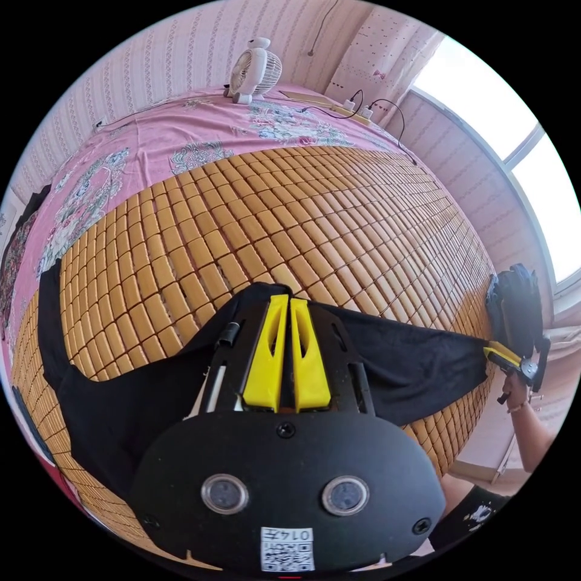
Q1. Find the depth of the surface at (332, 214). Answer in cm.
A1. About 29.8cm.

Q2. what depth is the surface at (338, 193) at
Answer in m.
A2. About 0.322m.

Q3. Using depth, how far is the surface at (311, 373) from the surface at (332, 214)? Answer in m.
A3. About 0.303m.

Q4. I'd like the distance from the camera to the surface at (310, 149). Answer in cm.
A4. About 36.7cm.

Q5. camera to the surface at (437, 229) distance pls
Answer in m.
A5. About 0.402m.

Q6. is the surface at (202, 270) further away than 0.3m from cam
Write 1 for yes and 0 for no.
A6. 0

